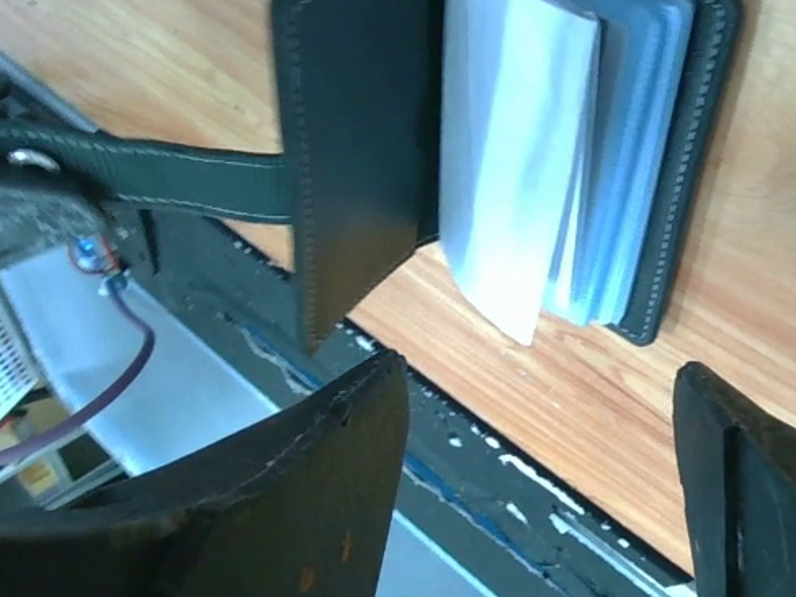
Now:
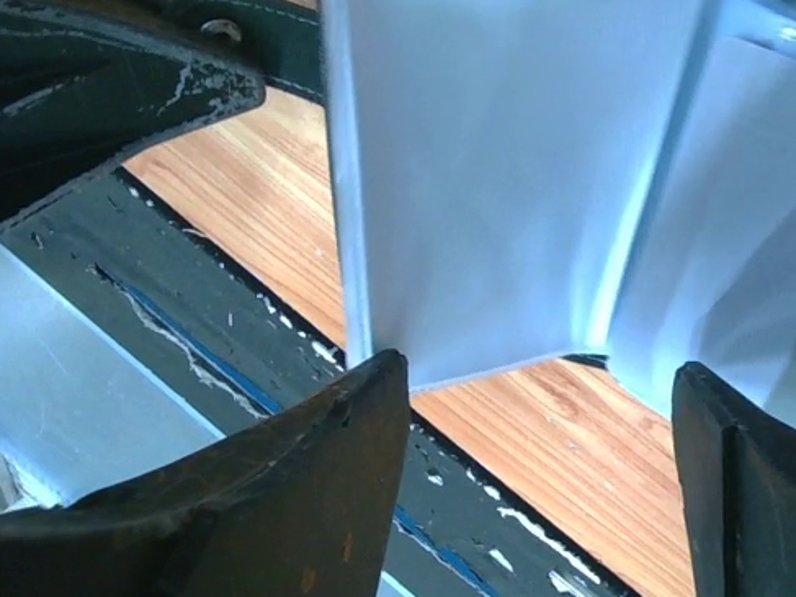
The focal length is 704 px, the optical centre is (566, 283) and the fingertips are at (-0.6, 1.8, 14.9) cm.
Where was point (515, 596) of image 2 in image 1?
[534, 549]
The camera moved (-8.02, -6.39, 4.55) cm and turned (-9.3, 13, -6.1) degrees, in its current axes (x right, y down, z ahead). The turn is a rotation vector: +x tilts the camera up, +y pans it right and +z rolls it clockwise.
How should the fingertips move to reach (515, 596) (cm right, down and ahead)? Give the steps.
Match in image 1: (534, 549)
Lens distortion: small
Corrected for the turn = (534, 549) rotated by (9.3, -13, 6.1) degrees = (352, 419)
Shift in y = 419 - 596 = -177 px
Pixels from centre = 419 - 283 = 136 px
Depth = (focal length * move down - pixels from centre * move ahead) / shift = (704 * (-6.39) - 136 * 4.55) / (-177) = (-4498.56 - 618.8) / (-177) = -5117.36 / (-177) = 28.9 cm
Right of the camera = (x - centre x) * depth / focal length = (515 - 566) * 28.9 / 704 = -2.1 cm
Down from the camera = (y - centre y) * depth / focal length = (596 - 283) * 28.9 / 704 = 12.8 cm
From the fingertips = (right, down, depth) - fingertips = (-2.1, 12.8, 28.9) - (-0.6, 1.8, 14.9) = (-1.5, 11.0, 14.0) cm
Would closing now pinch that exact spot? no
